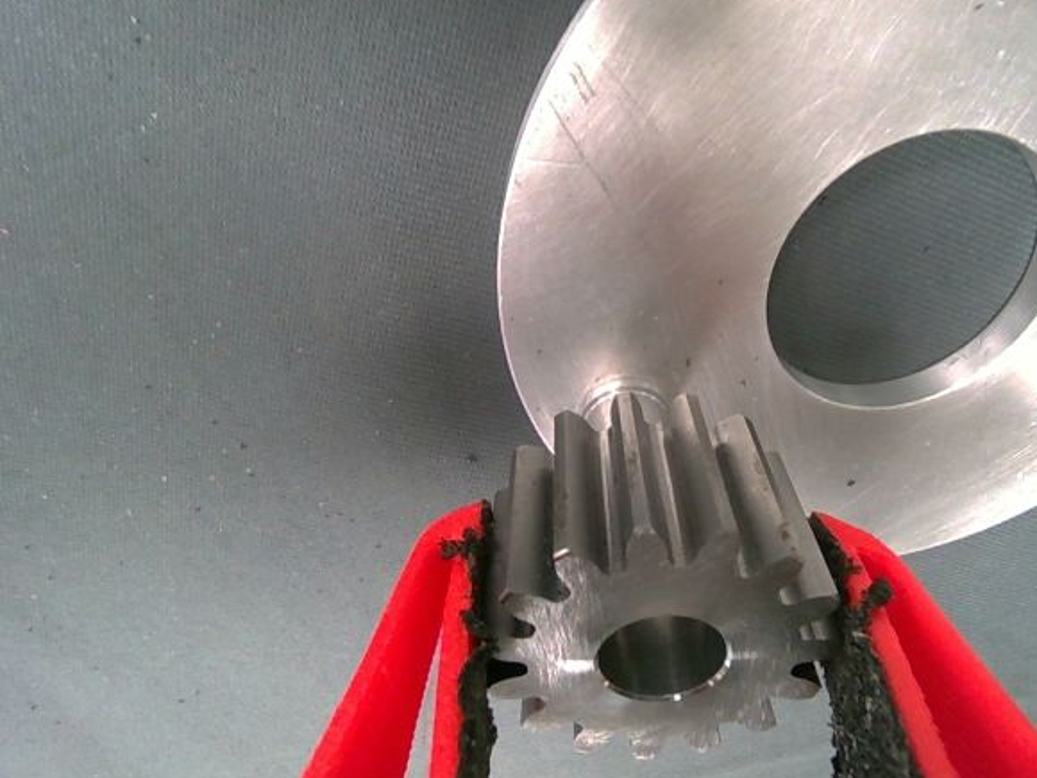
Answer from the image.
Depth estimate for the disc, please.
About 103 mm.

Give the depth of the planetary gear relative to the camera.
About 74 mm.

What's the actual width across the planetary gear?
About 38 mm.

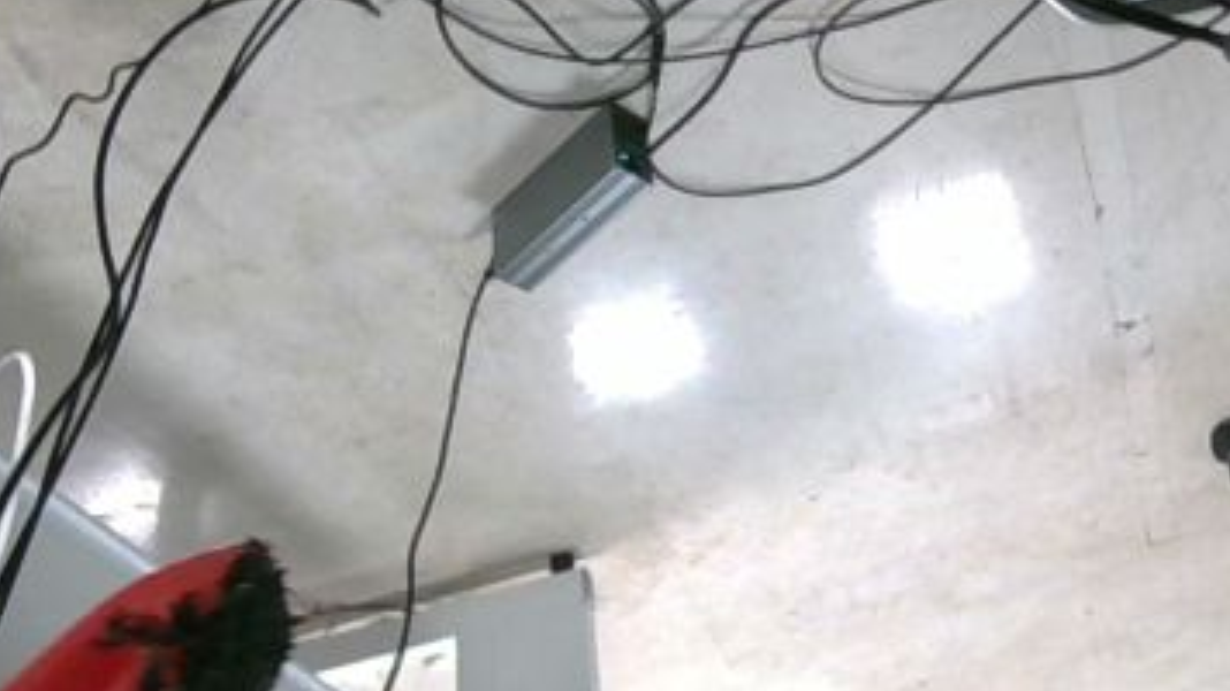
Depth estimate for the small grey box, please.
About 1384 mm.

